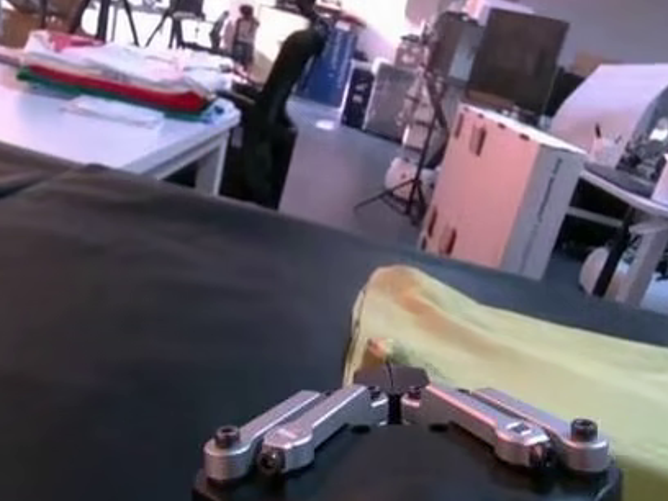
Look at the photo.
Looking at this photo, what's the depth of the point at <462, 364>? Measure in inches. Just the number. 13.7
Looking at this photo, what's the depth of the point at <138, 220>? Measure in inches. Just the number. 18.5
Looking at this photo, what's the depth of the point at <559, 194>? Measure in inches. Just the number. 45.6
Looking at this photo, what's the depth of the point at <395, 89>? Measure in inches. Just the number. 232.7
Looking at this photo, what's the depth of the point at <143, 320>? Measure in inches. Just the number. 13.3
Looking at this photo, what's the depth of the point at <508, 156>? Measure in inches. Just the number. 49.8
